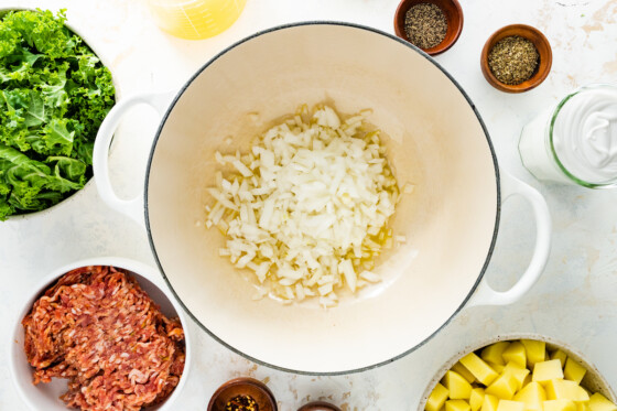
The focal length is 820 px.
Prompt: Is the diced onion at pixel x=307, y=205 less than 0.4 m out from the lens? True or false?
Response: false

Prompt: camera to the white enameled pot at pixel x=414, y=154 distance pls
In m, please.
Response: Looks like 0.661 m.

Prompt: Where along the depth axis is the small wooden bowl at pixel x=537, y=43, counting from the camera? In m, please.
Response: It's about 0.648 m away.

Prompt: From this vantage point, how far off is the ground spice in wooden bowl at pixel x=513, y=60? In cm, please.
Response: Depth: 64.7 cm.

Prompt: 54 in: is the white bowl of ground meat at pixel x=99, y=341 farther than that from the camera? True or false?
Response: false

